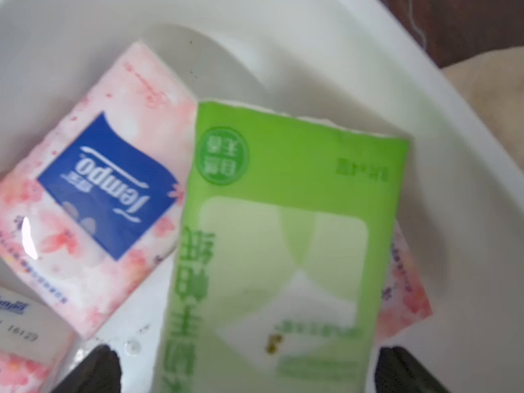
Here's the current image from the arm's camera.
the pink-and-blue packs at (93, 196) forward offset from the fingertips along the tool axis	2.3 centimeters
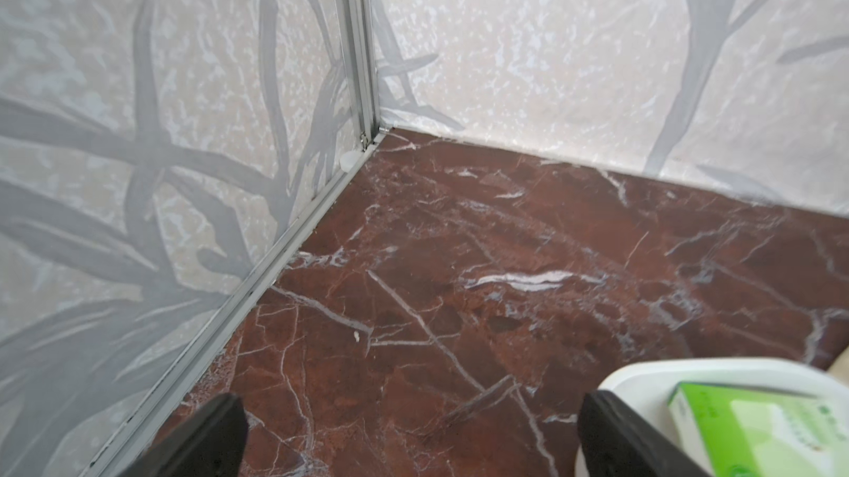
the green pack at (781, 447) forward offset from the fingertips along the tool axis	4.4 centimeters
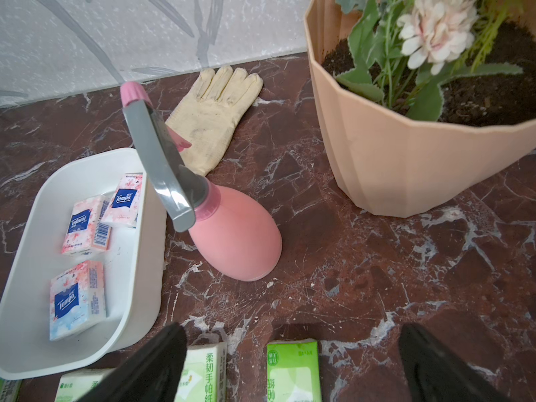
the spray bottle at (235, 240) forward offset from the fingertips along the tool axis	10.1 centimeters
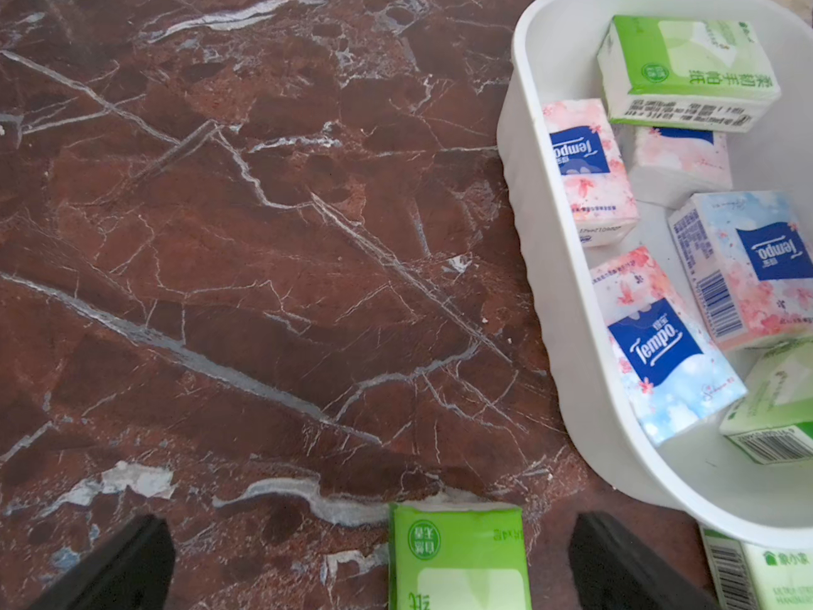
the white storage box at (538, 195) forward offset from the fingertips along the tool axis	12.5 centimeters
